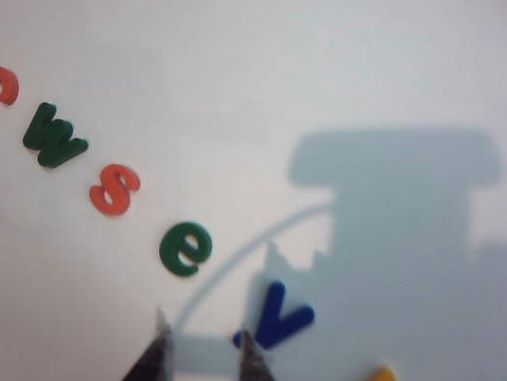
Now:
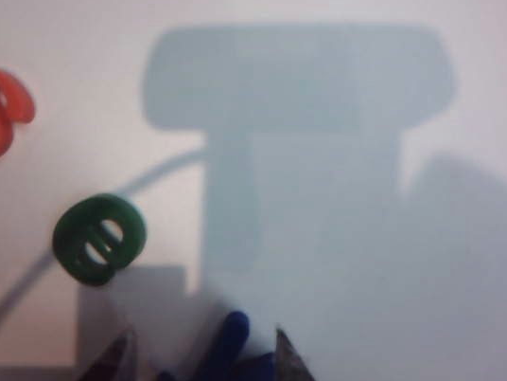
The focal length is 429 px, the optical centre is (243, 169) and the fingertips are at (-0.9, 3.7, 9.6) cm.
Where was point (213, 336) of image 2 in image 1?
[264, 300]
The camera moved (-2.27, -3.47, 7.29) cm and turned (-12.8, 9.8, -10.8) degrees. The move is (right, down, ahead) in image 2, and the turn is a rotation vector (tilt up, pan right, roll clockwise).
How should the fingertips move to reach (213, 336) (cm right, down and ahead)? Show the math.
In image 1: (264, 300)
Lens distortion: small
Corrected for the turn = (264, 300) rotated by (12.8, -9.8, 10.8) degrees = (176, 196)
Parallax in y = 196 - 336 = -140 px
Pixels from centre = 196 - 169 = 27 px
Depth = (focal length · move down - pixels from centre · move ahead) / parallax = (429 · (-3.47) - 27 · 7.29) / (-140) = (-1488.63 - 196.83) / (-140) = -1685.46 / (-140) = 12.0 cm
Right of the camera = (x - centre x) · depth / focal length = (213 - 243) · 12.0 / 429 = -0.8 cm
Down from the camera = (y - centre y) · depth / focal length = (336 - 169) · 12.0 / 429 = 4.7 cm
Offset = (right, down, depth) - fingertips = (-0.8, 4.7, 12.0) - (-0.9, 3.7, 9.6) = (0.1, 1.0, 2.4) cm
If I closed now, would that point be between the fingertips? no
